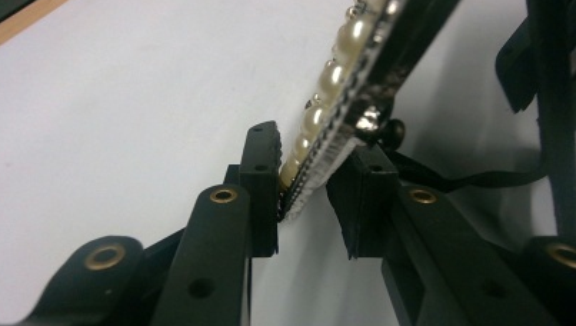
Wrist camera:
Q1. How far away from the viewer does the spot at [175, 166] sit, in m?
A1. 0.163

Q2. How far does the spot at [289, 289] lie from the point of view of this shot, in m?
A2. 0.120

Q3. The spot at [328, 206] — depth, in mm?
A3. 140

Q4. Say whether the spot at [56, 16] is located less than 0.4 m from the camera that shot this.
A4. Yes

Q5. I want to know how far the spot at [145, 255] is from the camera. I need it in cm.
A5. 6.4

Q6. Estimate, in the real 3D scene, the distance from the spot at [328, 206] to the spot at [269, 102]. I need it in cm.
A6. 7.8

